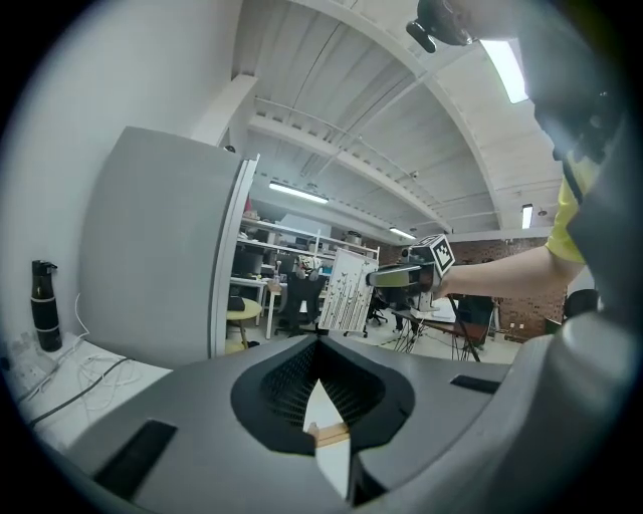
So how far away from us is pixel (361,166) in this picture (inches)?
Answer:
~83.8 in
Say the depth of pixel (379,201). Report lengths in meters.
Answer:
~3.419 m
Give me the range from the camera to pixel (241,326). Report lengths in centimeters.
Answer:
~111.2 cm
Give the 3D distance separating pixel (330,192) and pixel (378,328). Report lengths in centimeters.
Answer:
~332.7 cm
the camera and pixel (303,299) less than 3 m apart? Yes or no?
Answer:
Yes
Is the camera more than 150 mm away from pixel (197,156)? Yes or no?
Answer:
Yes
